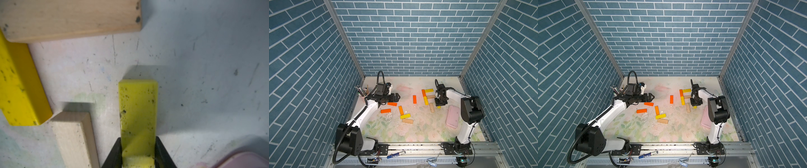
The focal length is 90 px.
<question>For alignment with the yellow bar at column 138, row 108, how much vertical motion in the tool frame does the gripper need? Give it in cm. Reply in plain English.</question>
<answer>According to the wrist camera, the yellow bar at column 138, row 108 sits relative to the claw's center line at 4.3 centimetres up.</answer>
